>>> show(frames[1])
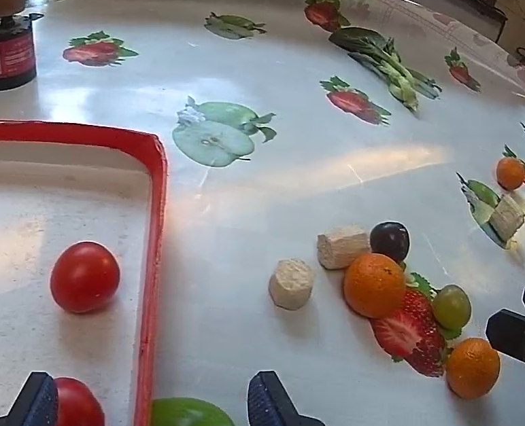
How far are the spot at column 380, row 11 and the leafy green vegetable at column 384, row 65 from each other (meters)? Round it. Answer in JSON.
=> {"answer_m": 0.17}
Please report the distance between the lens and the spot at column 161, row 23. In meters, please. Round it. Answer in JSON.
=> {"answer_m": 0.47}
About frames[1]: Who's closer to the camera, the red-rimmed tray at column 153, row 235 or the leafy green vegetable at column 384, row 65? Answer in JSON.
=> {"answer": "red-rimmed tray"}
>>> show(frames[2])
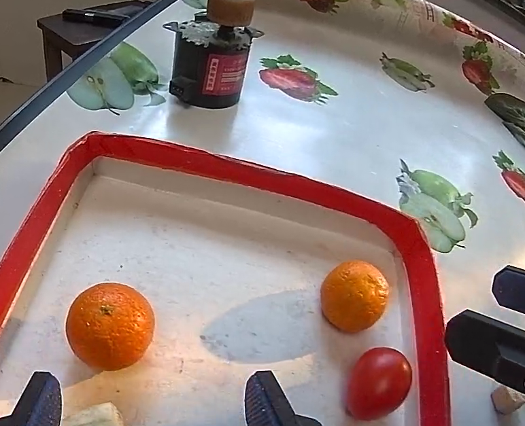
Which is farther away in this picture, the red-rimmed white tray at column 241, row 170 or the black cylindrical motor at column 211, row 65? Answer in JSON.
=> {"answer": "black cylindrical motor"}
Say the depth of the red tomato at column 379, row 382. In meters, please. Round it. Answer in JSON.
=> {"answer_m": 0.16}
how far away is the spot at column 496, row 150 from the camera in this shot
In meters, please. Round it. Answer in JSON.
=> {"answer_m": 0.43}
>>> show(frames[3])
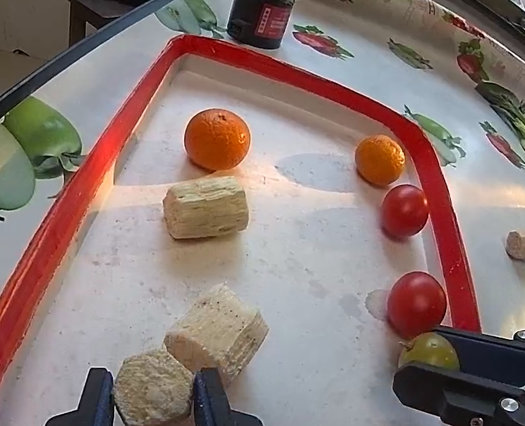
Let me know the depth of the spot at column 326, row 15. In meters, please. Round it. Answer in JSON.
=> {"answer_m": 0.58}
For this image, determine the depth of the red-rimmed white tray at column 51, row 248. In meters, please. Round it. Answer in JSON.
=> {"answer_m": 0.14}
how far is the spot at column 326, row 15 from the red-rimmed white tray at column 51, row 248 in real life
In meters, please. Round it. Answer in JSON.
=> {"answer_m": 0.56}
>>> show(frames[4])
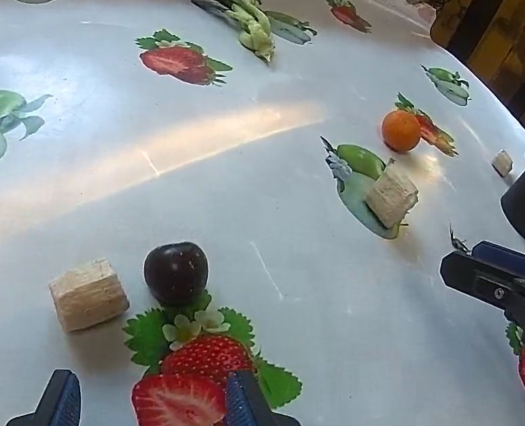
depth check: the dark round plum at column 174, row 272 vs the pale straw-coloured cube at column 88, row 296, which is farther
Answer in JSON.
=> {"answer": "dark round plum"}
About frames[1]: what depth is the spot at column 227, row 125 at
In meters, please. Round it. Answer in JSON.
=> {"answer_m": 0.33}
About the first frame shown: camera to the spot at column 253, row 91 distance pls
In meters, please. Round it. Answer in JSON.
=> {"answer_m": 0.38}
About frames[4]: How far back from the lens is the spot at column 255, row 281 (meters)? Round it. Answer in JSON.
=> {"answer_m": 0.21}
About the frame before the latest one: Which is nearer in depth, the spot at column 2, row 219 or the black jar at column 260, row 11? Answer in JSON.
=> {"answer": "spot at column 2, row 219"}
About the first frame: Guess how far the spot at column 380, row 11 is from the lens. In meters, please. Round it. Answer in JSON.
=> {"answer_m": 0.61}
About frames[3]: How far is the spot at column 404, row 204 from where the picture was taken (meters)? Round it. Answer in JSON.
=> {"answer_m": 0.24}
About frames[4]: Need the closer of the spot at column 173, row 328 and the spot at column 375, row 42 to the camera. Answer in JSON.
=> {"answer": "spot at column 173, row 328"}
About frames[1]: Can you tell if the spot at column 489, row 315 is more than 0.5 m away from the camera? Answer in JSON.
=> {"answer": false}
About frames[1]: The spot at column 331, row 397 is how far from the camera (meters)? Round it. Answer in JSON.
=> {"answer_m": 0.19}
